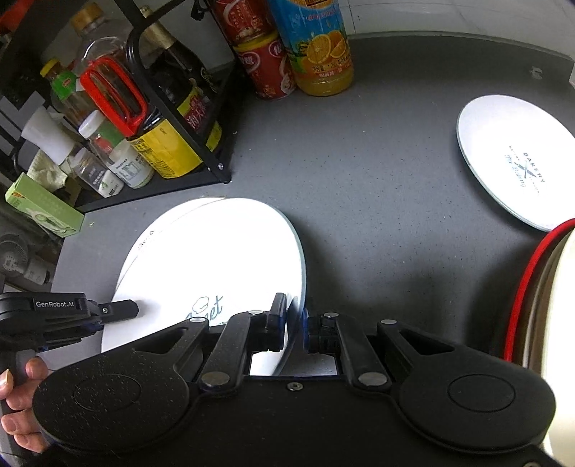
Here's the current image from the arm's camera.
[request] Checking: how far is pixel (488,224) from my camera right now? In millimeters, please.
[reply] 186mm from the camera.
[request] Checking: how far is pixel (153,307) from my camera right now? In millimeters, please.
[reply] 197mm from the camera.
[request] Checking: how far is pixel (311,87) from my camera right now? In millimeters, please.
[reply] 300mm from the camera.
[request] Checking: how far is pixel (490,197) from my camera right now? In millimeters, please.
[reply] 194mm from the camera.
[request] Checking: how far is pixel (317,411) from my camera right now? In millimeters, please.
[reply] 47mm from the camera.
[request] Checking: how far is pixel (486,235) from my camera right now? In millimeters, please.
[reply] 183mm from the camera.
